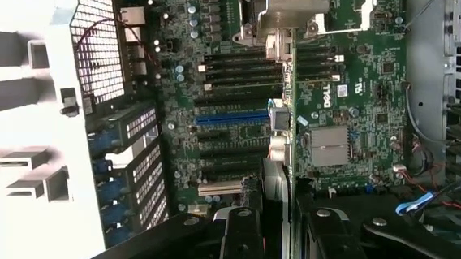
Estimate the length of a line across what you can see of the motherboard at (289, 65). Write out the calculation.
Real size ≈ 28.2 cm
Endpoints: (155, 70), (405, 61)
Apparent size = √((405 − 155)² + (70 − 61)²) = 250 px
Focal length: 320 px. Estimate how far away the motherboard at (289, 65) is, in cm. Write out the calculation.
Distance from the camera = focal length × real size ÷ apparent size = 320 × 28.2 ÷ 250 = 36.1 cm
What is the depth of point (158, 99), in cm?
36.2
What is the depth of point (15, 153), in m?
0.373
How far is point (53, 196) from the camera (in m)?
0.352
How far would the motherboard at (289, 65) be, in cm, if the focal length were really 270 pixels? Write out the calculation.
Distance from the camera = focal length × real size ÷ apparent size = 270 × 28.2 ÷ 250 = 30.5 cm
